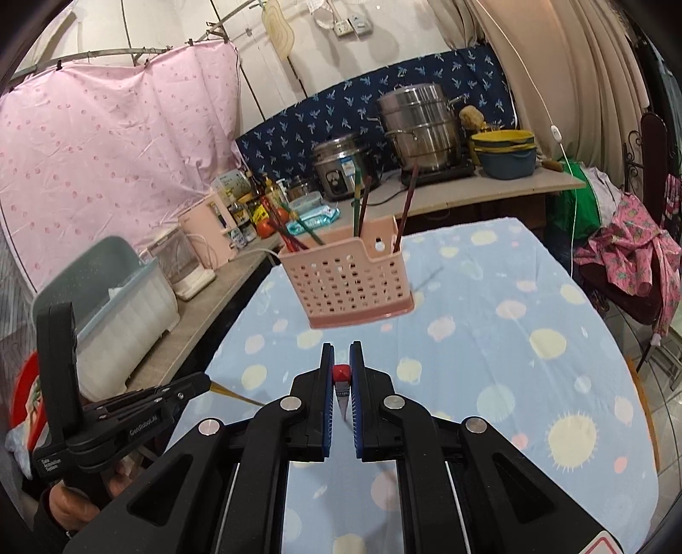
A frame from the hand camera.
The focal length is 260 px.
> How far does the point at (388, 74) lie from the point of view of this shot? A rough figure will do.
Roughly 36 inches
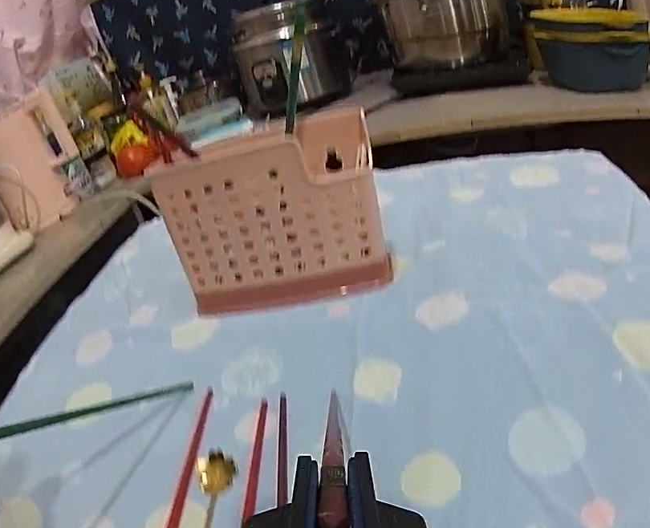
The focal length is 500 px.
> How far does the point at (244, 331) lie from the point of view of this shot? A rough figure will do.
Roughly 16 inches
